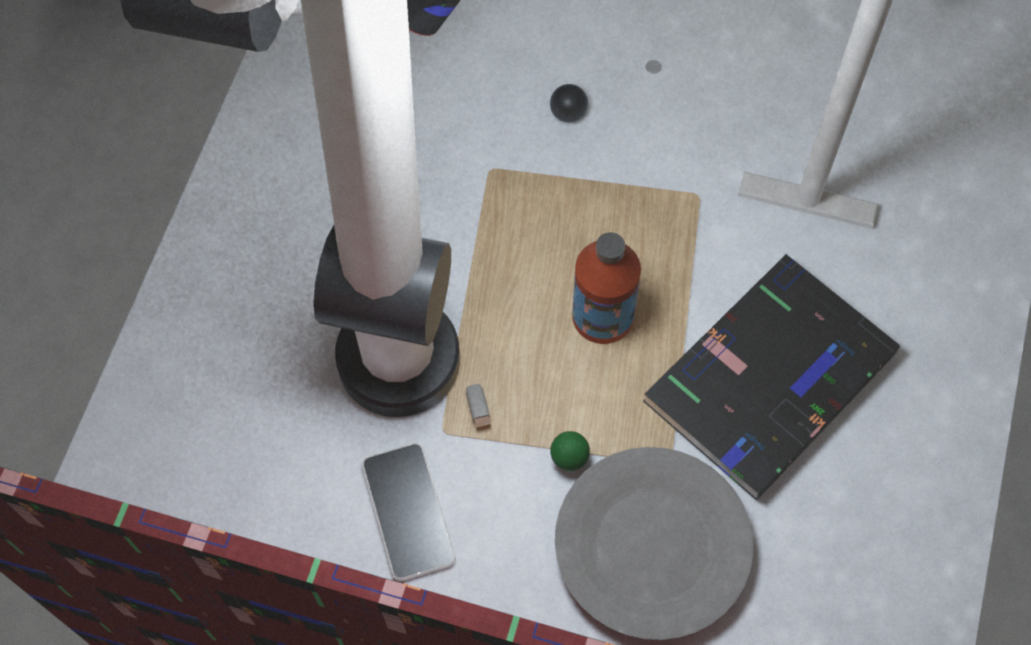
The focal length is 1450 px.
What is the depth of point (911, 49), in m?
1.80
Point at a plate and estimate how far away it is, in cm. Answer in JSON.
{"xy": [653, 543], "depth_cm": 153.4}
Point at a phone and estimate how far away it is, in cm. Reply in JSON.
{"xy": [408, 512], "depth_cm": 154.6}
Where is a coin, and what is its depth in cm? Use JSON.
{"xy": [653, 67], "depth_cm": 179.1}
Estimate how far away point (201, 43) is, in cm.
287.3
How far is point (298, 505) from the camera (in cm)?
155.9
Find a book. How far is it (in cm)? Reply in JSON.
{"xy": [771, 376], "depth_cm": 159.1}
